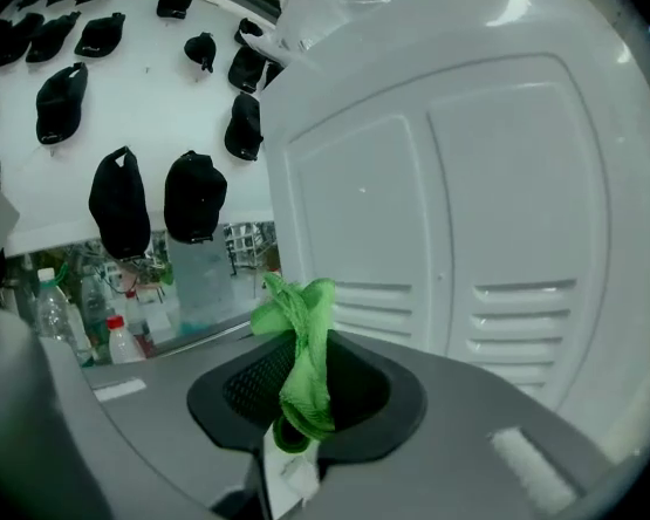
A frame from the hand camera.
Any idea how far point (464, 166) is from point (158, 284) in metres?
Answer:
0.628 m
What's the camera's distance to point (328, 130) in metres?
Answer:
0.089 m
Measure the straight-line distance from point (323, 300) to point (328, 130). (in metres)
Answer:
0.102 m
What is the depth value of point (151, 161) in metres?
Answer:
0.296 m
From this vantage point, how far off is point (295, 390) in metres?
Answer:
0.089 m
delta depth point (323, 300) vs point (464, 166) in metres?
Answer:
0.049 m
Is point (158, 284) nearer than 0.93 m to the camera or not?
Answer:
yes
